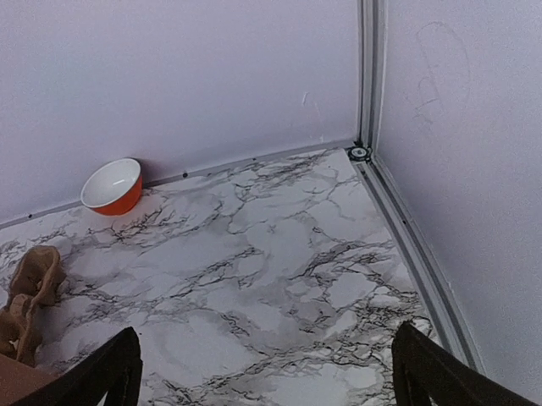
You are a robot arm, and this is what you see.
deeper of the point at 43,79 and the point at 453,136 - the point at 43,79
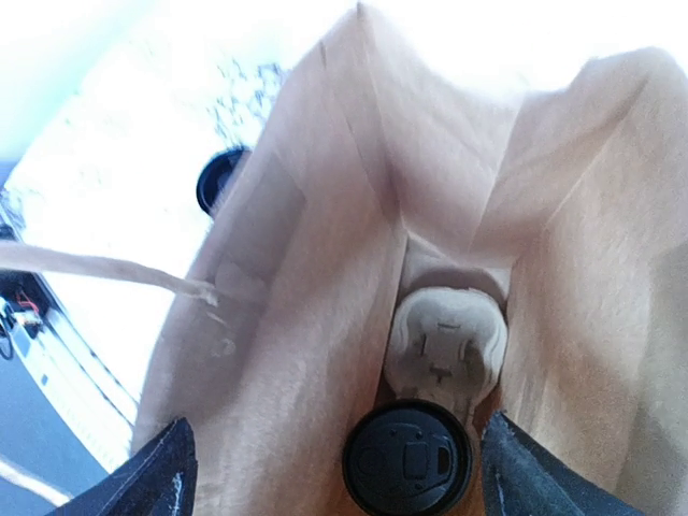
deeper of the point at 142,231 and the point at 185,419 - the point at 142,231
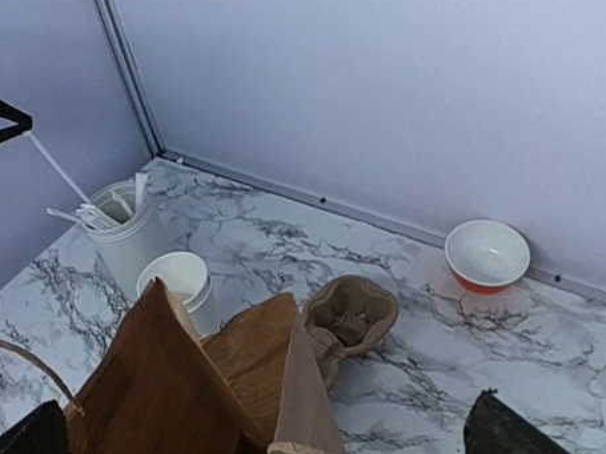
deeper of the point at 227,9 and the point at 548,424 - the point at 227,9
